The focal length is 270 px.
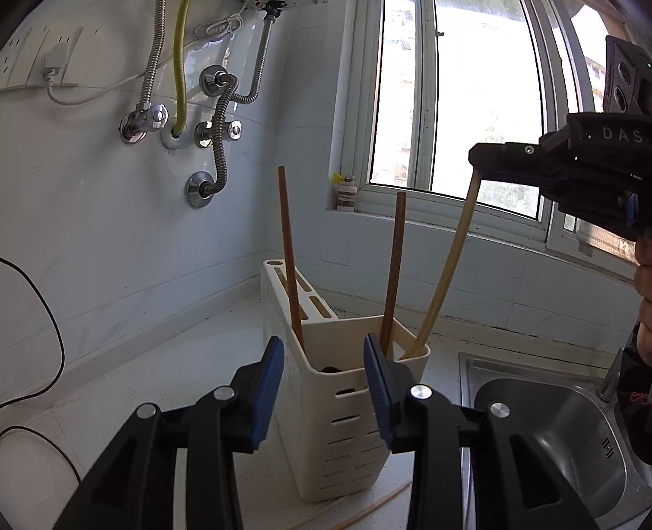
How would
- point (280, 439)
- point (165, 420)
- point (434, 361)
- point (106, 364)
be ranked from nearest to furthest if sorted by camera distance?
point (165, 420)
point (280, 439)
point (106, 364)
point (434, 361)

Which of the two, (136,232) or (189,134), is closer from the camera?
(136,232)

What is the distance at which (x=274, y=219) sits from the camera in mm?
623

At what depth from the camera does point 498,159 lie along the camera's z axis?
116 millimetres

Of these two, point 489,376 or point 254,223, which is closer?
point 489,376

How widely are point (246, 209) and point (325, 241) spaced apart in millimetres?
188

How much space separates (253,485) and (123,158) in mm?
420

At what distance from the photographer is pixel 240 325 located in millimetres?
473

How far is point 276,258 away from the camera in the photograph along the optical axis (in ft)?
2.114

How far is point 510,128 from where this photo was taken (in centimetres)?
46.5

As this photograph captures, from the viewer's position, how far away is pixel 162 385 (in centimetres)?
28.4

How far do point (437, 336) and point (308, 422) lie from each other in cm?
44.2

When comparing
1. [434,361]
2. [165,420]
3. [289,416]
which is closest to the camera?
[165,420]

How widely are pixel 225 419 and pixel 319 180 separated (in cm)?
54.5

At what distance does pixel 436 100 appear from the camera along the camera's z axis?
1.714 ft

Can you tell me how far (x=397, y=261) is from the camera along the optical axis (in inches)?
7.51

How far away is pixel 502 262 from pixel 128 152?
666mm

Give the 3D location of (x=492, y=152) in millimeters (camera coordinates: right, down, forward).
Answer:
(93, -65, 118)

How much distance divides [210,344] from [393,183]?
522mm

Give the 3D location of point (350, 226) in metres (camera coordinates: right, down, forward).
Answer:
(0.052, -0.081, 0.556)

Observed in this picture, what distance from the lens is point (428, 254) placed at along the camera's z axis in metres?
0.505

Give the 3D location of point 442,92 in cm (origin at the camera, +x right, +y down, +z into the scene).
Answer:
(28.9, -43.7, 51.8)

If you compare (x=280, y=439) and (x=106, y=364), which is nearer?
(x=280, y=439)
